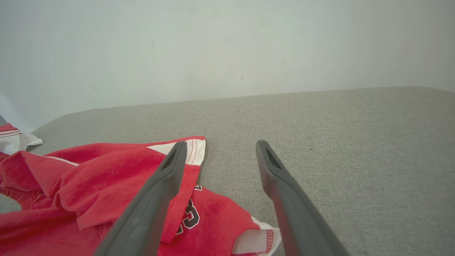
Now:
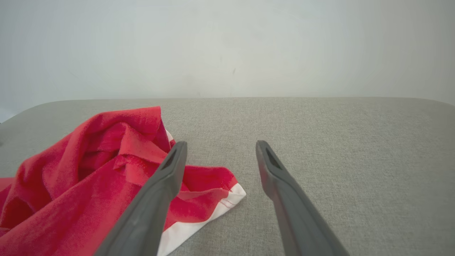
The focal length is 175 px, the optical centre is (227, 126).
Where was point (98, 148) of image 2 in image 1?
moved
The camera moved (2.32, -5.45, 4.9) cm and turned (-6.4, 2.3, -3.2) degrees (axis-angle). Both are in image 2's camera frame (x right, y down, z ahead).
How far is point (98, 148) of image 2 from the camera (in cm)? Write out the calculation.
Same point in image 1: it moved, so can't triangulate
Depth ≈ 13.4 cm
